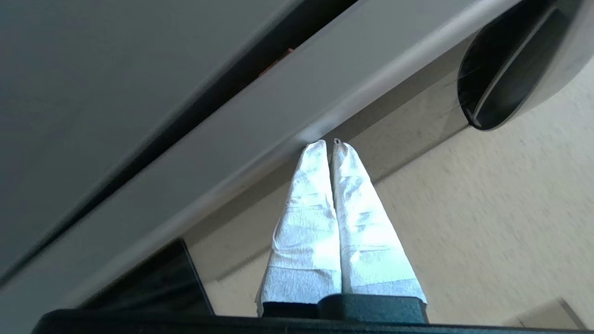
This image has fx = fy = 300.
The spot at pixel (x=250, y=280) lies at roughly 41.3 cm from the camera.
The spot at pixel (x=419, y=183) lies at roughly 35.8 cm from the camera.
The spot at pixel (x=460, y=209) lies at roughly 34.1 cm from the camera.
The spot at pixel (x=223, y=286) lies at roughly 42.3 cm from the camera.
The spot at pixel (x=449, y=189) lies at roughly 34.7 cm from the camera.
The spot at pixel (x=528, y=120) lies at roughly 33.0 cm from the camera.
